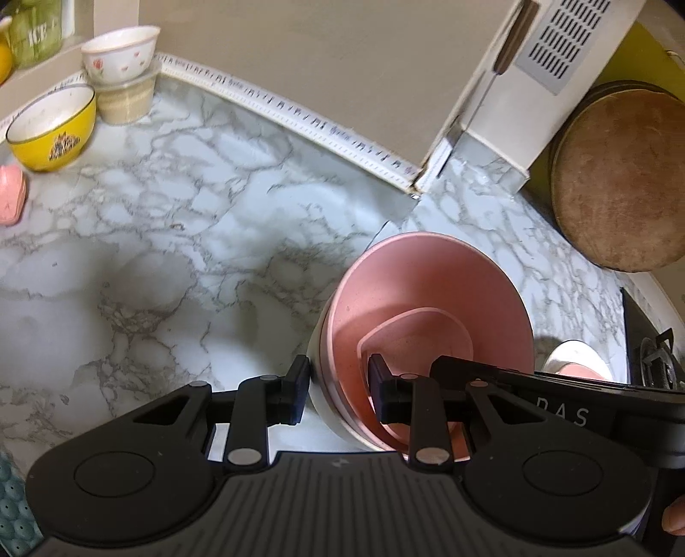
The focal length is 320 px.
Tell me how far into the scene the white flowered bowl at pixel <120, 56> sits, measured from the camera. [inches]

9.2

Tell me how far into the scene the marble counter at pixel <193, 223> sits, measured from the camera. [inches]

11.1

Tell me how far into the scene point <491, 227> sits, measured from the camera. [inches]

16.5

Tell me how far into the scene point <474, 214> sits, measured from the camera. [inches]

16.6

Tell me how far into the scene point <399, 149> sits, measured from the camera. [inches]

11.7

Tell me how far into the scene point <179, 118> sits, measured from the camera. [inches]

14.0

